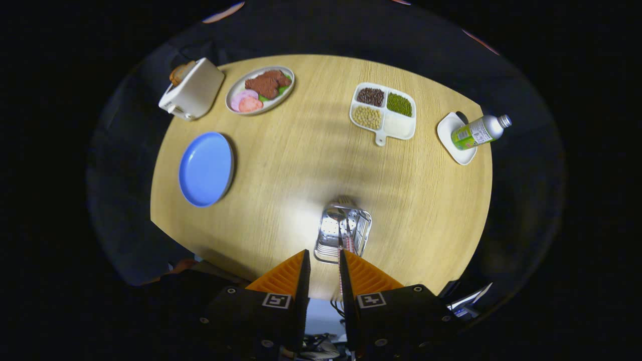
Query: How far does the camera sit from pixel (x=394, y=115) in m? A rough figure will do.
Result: 0.30
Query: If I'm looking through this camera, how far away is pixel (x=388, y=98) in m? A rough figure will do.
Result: 0.31
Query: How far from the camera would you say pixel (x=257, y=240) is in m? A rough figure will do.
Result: 0.32
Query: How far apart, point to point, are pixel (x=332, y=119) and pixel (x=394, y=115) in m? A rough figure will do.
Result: 0.14
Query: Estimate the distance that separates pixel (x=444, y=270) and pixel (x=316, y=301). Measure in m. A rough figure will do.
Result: 0.33
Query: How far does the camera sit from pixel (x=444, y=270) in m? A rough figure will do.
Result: 0.28
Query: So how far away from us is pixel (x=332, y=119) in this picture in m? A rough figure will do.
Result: 0.33
